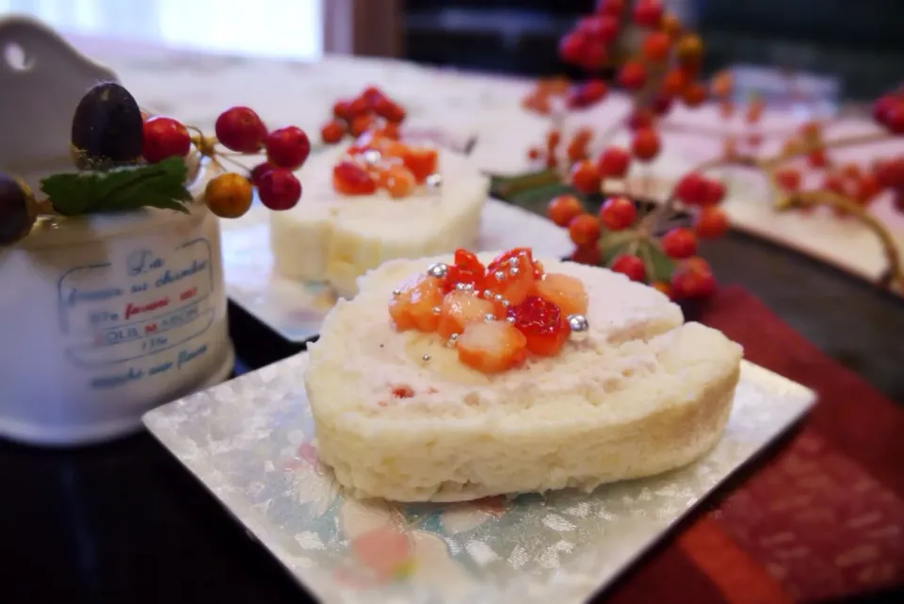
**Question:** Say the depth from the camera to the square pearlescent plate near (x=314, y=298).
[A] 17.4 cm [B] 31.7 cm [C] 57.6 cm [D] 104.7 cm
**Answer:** [B]

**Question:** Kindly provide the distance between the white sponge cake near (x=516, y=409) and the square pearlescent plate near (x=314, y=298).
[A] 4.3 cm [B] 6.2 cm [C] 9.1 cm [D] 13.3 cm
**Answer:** [C]

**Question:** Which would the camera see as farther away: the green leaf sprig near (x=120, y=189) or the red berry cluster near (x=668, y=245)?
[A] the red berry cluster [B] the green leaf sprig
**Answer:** [A]

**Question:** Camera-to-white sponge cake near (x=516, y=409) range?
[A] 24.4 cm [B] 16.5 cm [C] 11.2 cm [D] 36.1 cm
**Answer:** [A]

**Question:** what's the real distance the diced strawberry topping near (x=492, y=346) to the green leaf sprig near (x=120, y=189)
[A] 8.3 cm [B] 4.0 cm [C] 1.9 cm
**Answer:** [A]

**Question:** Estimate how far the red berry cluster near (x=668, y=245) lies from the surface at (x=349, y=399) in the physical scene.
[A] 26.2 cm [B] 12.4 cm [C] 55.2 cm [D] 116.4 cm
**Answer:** [B]

